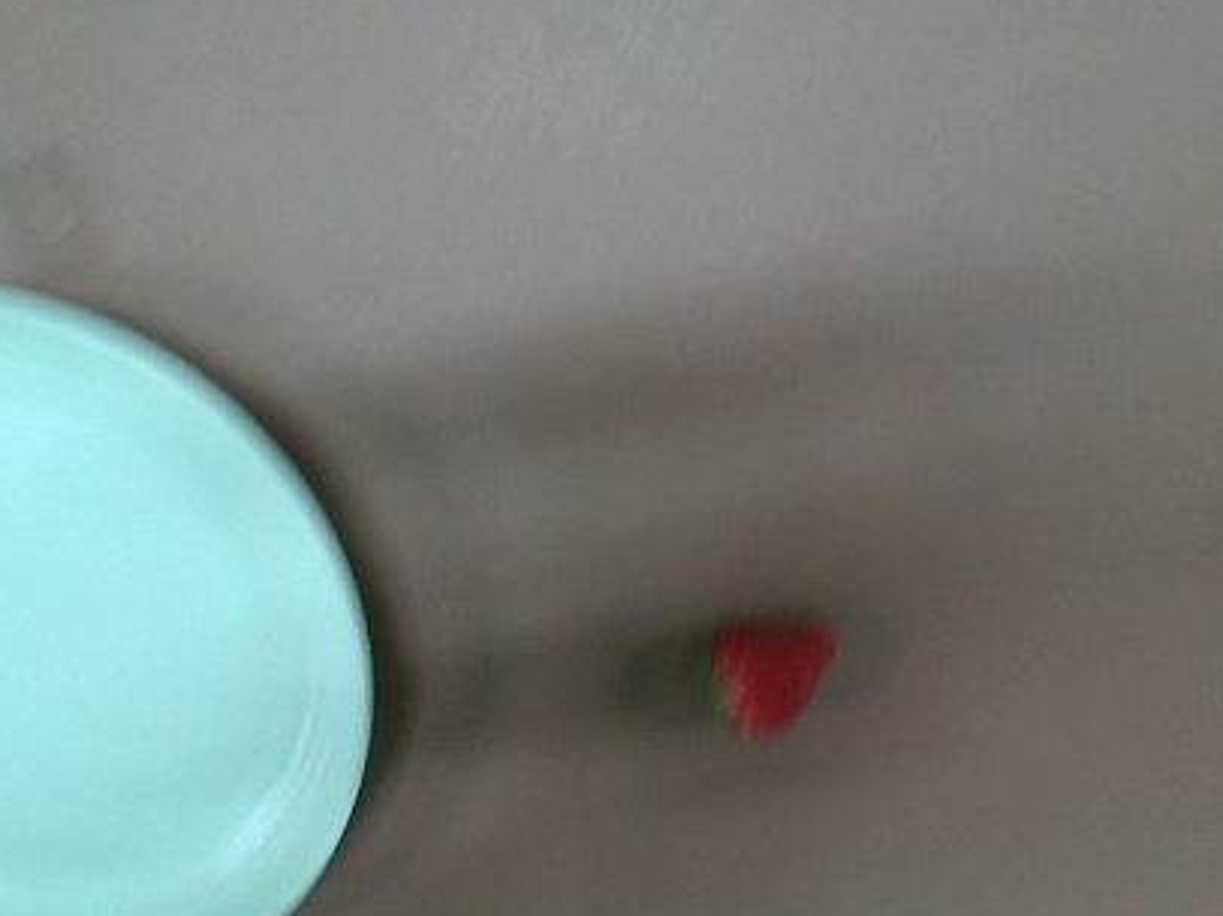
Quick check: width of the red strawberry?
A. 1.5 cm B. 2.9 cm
B.
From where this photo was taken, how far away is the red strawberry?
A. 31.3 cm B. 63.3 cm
A.
